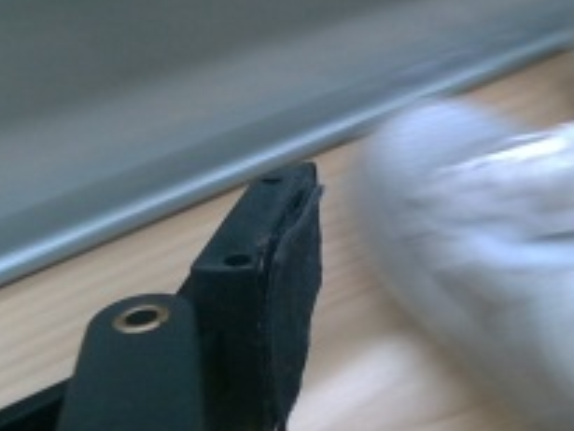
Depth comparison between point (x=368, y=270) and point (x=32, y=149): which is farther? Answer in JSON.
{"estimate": "point (x=32, y=149)"}

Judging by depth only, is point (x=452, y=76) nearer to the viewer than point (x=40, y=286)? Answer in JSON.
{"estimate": false}

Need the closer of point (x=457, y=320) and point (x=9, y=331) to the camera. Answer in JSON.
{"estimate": "point (x=457, y=320)"}

